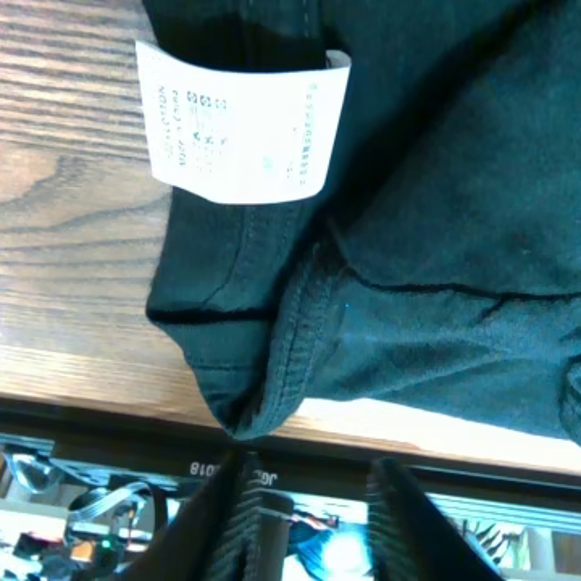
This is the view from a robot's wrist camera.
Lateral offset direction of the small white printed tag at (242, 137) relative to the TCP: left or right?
Left
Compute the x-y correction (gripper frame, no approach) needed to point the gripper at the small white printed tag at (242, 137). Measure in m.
Left: 0.01 metres and up: 0.06 metres
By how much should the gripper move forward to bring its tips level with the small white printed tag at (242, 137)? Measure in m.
About 0.02 metres
